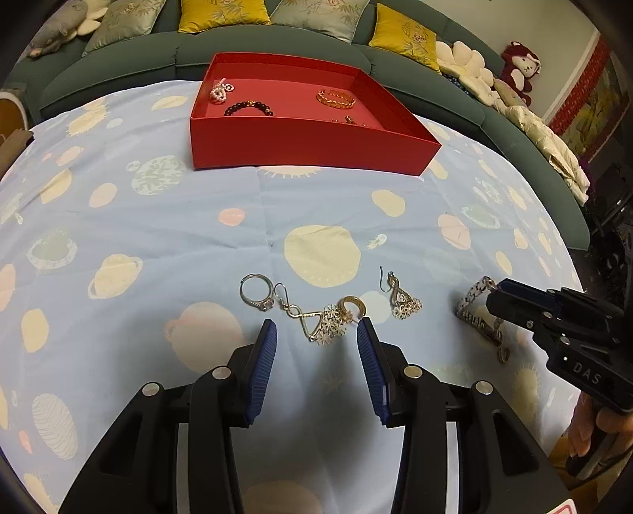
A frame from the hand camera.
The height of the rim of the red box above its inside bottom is 48 millimetres.
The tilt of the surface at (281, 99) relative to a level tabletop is 1°.
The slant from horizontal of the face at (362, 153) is 89°.
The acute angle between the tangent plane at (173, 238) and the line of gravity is 90°.
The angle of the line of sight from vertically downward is 34°.
